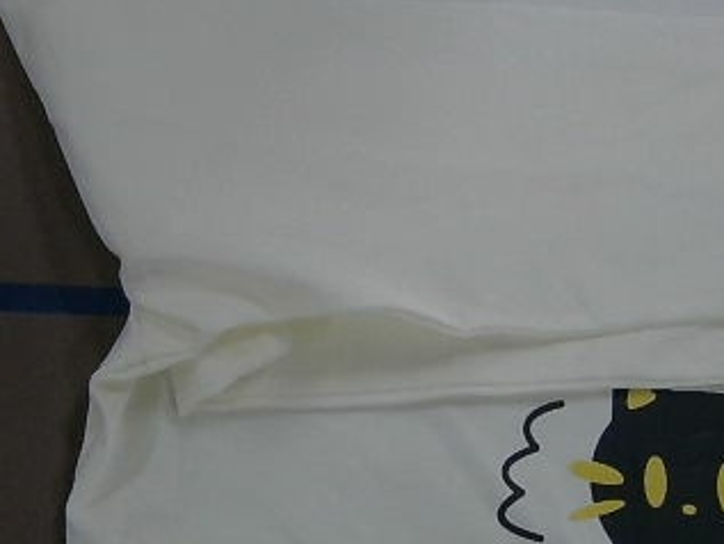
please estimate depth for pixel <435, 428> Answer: Estimated at 38.5 centimetres.
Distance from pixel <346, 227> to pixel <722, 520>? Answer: Roughly 18.0 centimetres in a straight line.
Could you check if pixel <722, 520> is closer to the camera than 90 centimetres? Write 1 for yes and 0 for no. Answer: 1
